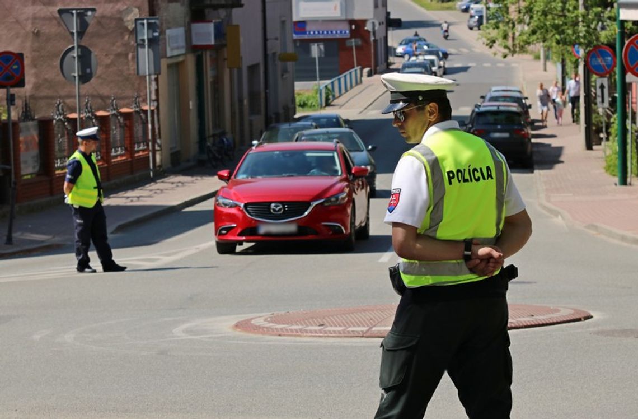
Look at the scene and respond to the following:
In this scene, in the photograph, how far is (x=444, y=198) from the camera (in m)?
4.98

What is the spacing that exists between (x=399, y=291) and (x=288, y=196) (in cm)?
1202

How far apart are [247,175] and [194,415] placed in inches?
436

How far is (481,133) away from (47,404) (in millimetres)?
29196

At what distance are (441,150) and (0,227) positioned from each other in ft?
59.5

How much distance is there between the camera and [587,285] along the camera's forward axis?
13.6 metres

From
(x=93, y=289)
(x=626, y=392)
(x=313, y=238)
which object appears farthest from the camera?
(x=313, y=238)

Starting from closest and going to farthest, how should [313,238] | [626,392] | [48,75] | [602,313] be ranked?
[626,392] < [602,313] < [313,238] < [48,75]

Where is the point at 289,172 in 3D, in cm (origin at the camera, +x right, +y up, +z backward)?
(-42, 53, -1844)

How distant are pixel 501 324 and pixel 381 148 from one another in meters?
40.2

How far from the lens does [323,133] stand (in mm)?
29000

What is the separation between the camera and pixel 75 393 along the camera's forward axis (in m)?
8.12

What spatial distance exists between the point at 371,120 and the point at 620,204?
3507cm

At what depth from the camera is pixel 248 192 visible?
682 inches

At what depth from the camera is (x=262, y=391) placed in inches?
316

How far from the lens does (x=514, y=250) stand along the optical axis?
5.18 m

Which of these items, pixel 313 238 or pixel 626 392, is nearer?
pixel 626 392

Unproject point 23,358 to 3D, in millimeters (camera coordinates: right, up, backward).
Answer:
(-2190, -1102, -9500)

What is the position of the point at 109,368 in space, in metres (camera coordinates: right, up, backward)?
(-1.47, -1.11, -8.96)

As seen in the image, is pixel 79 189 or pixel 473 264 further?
pixel 79 189

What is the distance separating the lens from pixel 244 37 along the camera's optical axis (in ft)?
158

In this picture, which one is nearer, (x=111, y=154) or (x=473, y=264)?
(x=473, y=264)

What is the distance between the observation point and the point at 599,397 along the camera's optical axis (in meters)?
7.70
